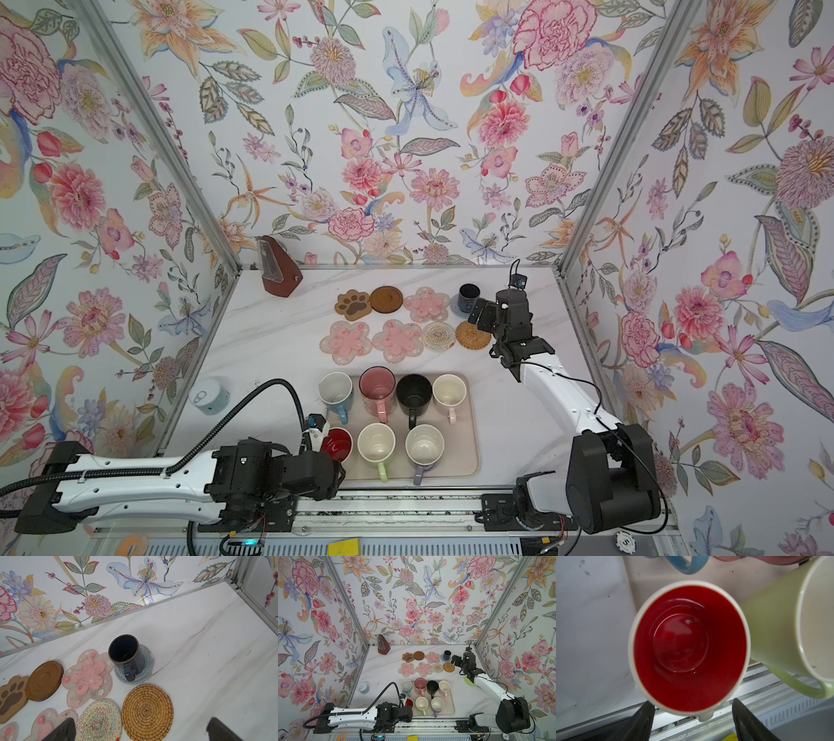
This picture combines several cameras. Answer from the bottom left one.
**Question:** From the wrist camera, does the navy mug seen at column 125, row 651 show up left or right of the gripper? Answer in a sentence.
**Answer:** Relative to the gripper, the navy mug seen at column 125, row 651 is on the left.

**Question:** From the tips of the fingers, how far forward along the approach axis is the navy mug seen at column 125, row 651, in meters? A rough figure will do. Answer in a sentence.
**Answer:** The approach-axis offset between the TCP and the navy mug seen at column 125, row 651 is 0.22 meters.

